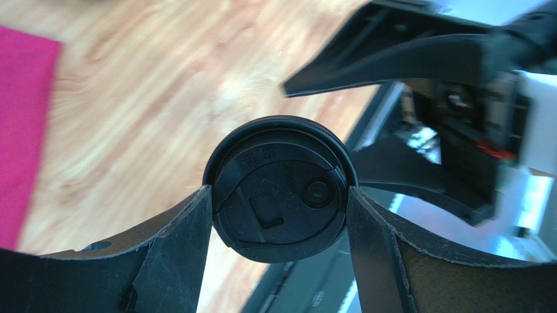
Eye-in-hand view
<question>i need the depth for the point at column 366, row 82
Answer in a sentence.</question>
<answer>Along the camera's viewing axis, the point at column 366, row 82 is 16.1 centimetres out.</answer>
<question>Work out how far the point at column 303, row 245 is from the camera's viewpoint. Answer in a sentence.</question>
<answer>The camera is separated from the point at column 303, row 245 by 15.6 centimetres.</answer>
<question>what is distance between the point at column 505, row 66 and the point at column 303, row 245
Answer in a sentence.</question>
<answer>A straight line from the point at column 505, row 66 to the point at column 303, row 245 would be 13.3 centimetres long.</answer>
<question>Which is further off, the point at column 245, row 148 or the point at column 471, row 15? Answer in a sentence.</question>
<answer>Of the pair the point at column 245, row 148 and the point at column 471, row 15, the one farther out is the point at column 471, row 15.</answer>
<question>Tell me how far into the scene the point at column 505, row 66 sits, measured from the camera. Answer in a sentence.</question>
<answer>In this image, the depth of the point at column 505, row 66 is roughly 13.1 centimetres.</answer>
<question>Could you estimate how far the point at column 21, row 190 is from the camera? Answer in a sentence.</question>
<answer>The image puts the point at column 21, row 190 at a depth of 30.1 centimetres.</answer>
